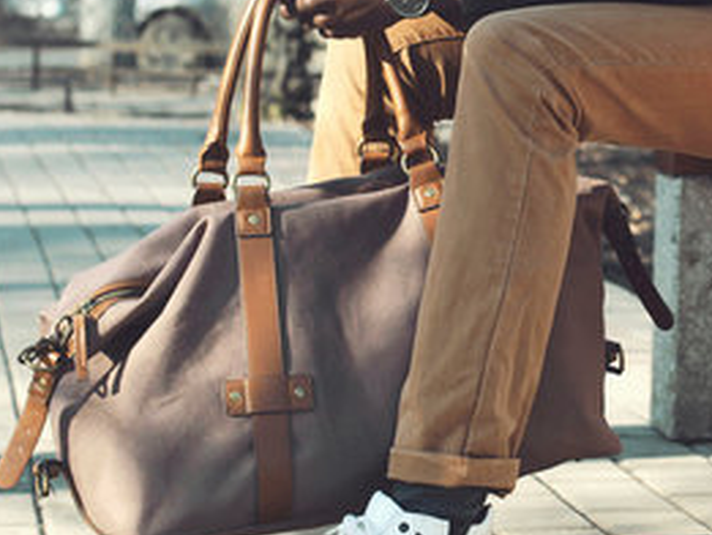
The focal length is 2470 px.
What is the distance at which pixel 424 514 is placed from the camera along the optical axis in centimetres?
336

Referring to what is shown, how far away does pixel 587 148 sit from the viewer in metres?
12.1

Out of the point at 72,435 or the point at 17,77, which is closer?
the point at 72,435

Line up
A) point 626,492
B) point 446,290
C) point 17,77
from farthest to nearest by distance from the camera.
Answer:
1. point 17,77
2. point 626,492
3. point 446,290

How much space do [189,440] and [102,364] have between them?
0.20 meters

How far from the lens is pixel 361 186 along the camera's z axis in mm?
3629

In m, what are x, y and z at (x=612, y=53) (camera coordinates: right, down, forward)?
(0.35, -0.29, 3.37)

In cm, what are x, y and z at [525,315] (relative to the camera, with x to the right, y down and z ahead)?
(23, 6, 333)

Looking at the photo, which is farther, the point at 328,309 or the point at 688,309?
the point at 688,309

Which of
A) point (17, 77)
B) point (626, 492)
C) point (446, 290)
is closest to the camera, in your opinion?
point (446, 290)

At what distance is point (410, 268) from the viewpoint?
3.47 metres

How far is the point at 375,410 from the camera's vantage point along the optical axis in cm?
342

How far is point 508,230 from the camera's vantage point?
10.9ft

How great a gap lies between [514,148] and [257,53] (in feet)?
1.39

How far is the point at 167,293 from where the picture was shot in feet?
11.5

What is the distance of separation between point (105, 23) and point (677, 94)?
17.5m

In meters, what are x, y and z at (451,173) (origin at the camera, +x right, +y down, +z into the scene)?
(0.13, -0.13, 3.34)

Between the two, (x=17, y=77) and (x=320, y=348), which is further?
(x=17, y=77)

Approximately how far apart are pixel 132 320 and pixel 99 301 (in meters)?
0.06

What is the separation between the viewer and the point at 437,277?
3.35 meters

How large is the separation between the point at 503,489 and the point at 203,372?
45 cm

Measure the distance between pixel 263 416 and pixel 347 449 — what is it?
13 centimetres

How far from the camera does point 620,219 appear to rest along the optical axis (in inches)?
143
